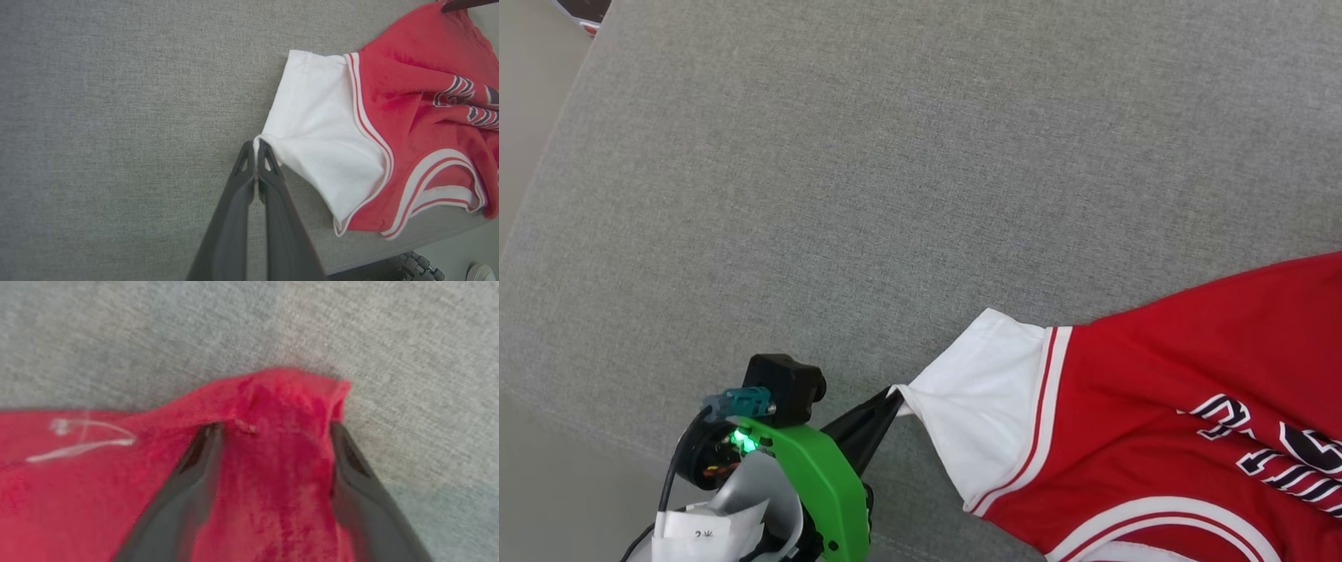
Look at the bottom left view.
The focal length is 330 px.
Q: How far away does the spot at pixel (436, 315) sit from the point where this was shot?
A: Depth: 93mm.
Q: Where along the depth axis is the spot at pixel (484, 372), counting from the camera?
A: Maybe 97mm.
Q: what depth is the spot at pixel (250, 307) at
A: It's about 95mm away.
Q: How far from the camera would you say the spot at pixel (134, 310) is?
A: About 95mm.
